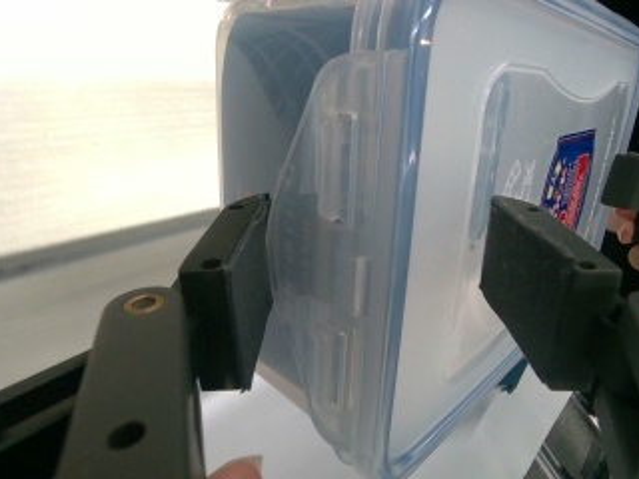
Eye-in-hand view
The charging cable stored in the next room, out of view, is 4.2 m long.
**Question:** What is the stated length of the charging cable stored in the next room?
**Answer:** The charging cable is stated to be 4.2 m long.

**Question:** Estimate how far the side latch at (328, 248) lies from the lid at (516, 168) in the physical scene. Answer in centimetres.
**Answer:** About 9.1 cm, straight-line.

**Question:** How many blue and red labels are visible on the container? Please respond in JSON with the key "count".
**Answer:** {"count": 1}

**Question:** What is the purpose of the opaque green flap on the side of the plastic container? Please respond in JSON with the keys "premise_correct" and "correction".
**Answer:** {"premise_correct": false, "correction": "The flap on the side of the container is clear and translucent, not opaque green; it appears to be a latch for fastening the lid."}

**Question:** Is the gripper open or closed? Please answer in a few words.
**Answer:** The gripper is open.

